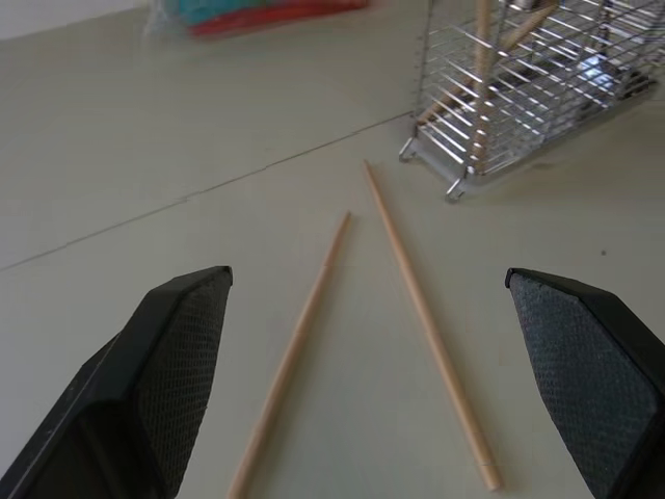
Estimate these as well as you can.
Which one is deeper in the image, the point at (579, 444) or the point at (165, 201)?
the point at (165, 201)
Depth of the point at (363, 18) from the viewer?
48.1 centimeters
Which one is less deep in the scene, the point at (351, 174) or the point at (644, 371)?
the point at (644, 371)
Tell me the distance from the viewpoint to the point at (297, 181).
32.4 centimeters
depth from camera for the point at (206, 342)
8.5 centimeters
Length of the straight line joining the point at (297, 181) and the point at (206, 342)?
25.1 centimeters
I'm wondering how far the point at (644, 371) is from the point at (579, 444).
2.3 centimeters
